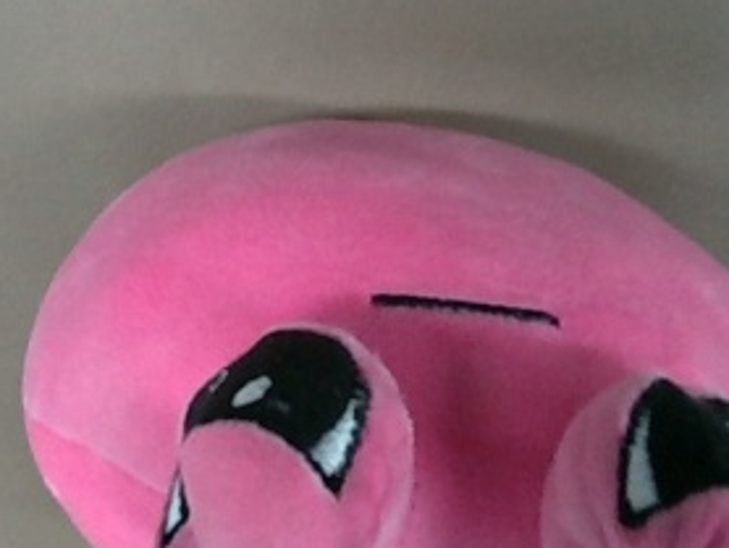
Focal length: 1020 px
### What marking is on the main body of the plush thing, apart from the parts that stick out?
a short, dark, straight stitched line

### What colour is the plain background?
greyish brown

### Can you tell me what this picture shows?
A close-up of a soft pink plush toy with a stitched dark line and two rounded parts bearing black and white eye-like patches, against a plain greyish-brown surface.

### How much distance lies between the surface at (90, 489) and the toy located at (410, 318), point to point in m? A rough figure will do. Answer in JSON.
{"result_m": 0.08}

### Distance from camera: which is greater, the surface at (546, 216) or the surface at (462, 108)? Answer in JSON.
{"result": "surface at (462, 108)"}

